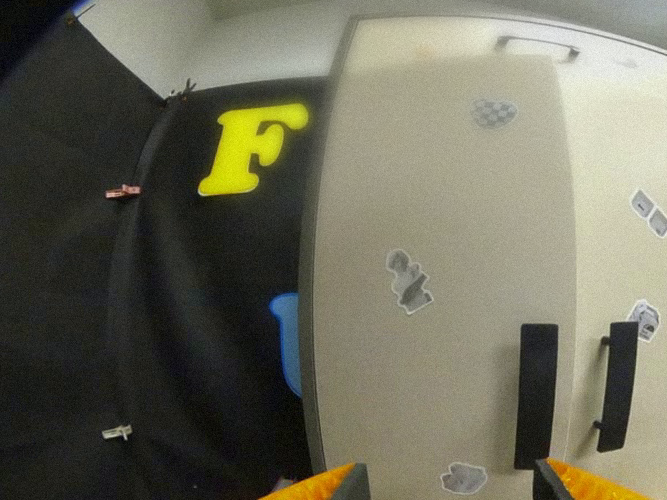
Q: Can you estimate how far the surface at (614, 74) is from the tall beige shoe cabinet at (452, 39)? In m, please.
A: 0.225
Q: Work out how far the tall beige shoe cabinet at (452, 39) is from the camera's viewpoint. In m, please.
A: 0.386
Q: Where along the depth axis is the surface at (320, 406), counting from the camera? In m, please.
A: 0.351
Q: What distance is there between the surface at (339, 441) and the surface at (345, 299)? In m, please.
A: 0.178
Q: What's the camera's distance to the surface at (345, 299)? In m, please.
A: 0.355
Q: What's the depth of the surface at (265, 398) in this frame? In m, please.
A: 0.867
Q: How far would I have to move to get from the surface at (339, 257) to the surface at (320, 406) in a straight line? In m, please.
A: 0.184
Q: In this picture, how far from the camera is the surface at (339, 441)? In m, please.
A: 0.334
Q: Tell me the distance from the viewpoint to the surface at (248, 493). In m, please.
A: 0.817
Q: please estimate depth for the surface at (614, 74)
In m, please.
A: 0.306
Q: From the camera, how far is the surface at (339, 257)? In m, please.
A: 0.366
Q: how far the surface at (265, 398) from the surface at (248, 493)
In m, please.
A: 0.385
